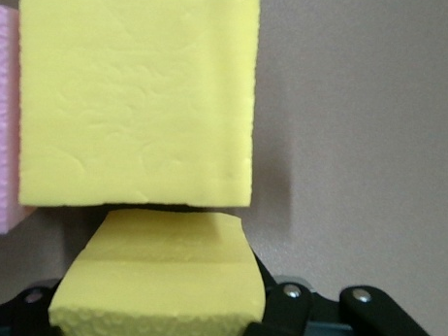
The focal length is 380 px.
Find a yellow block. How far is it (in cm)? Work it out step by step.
Pixel: (158, 274)
Edges: (64, 277), (261, 277)
Size in the image = 261 - 64 = 197 px
True size ≈ 5.6 cm
Distance = focal length · true size / size in the image = 380 · 5.6 / 197 = 10.8 cm
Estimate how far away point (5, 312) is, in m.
0.105
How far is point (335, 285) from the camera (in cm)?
16.9
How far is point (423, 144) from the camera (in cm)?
16.7
